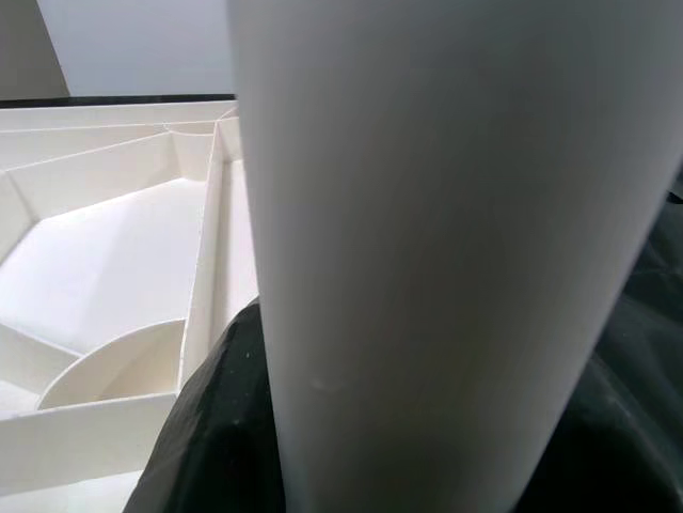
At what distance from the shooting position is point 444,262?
0.049m

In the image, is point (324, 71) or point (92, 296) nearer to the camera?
point (324, 71)

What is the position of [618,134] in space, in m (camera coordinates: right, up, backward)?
(0.026, 0.011, -0.041)

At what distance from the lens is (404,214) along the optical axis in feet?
0.154

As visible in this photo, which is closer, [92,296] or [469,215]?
[469,215]

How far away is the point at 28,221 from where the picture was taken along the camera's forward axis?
0.317 metres

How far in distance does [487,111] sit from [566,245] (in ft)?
0.057

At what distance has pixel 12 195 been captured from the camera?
1.039ft

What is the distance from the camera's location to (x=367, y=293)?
53 millimetres

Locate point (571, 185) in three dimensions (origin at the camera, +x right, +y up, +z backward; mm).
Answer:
(23, 6, -43)

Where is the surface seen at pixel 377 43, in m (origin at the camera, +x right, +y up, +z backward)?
(0.003, 0.018, -0.038)

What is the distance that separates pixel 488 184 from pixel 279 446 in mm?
44

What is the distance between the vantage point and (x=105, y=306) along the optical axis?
25.1 cm

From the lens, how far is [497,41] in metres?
0.037

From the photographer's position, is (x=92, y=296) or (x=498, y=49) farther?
(x=92, y=296)

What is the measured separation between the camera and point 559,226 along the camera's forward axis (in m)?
0.045

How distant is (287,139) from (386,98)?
0.46 inches

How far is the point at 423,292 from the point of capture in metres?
0.052

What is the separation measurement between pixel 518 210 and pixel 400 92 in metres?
0.017
